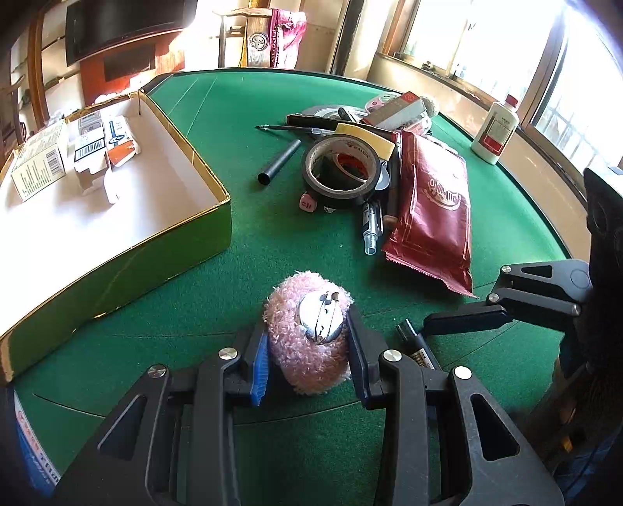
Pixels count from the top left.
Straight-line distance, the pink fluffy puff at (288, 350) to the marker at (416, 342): 0.081m.
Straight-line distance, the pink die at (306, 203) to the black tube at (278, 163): 0.056m.
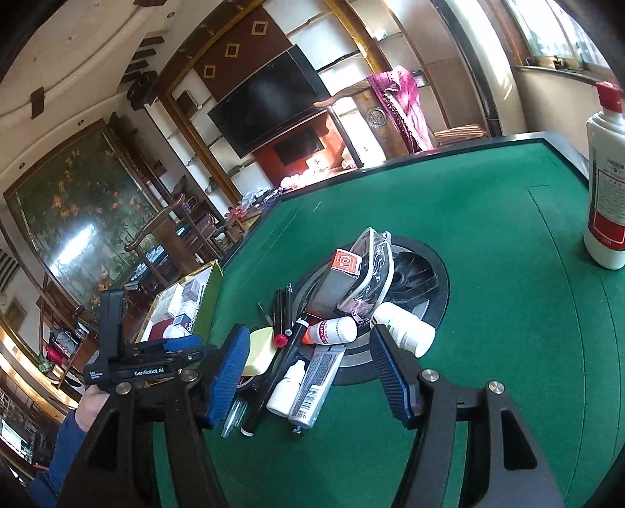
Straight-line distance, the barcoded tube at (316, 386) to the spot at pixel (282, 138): 2.483m.
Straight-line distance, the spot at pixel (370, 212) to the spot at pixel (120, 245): 3.248m.
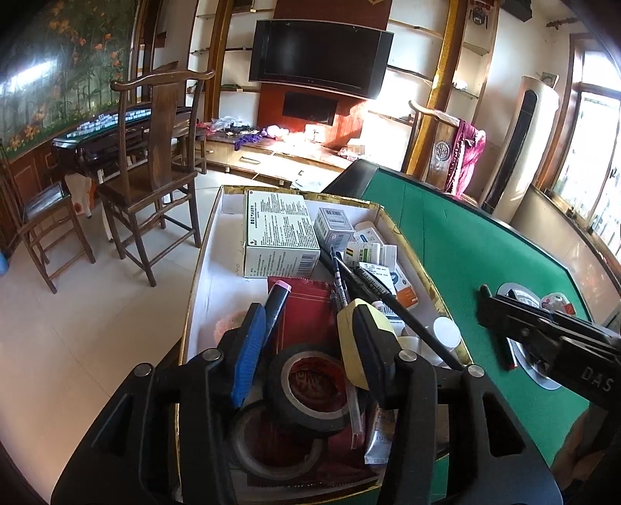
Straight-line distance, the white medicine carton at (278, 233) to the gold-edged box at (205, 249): 0.070m.
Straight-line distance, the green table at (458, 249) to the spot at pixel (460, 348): 0.271m.
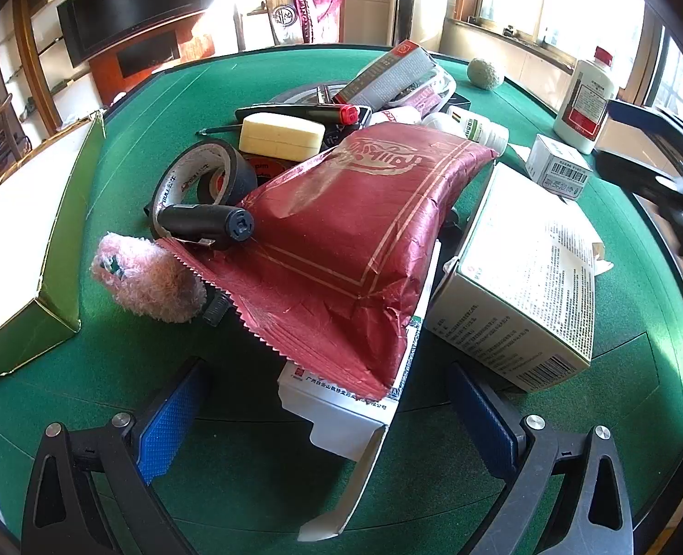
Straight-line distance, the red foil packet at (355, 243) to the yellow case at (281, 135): 0.083m.
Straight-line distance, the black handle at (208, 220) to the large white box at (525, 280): 0.115m.
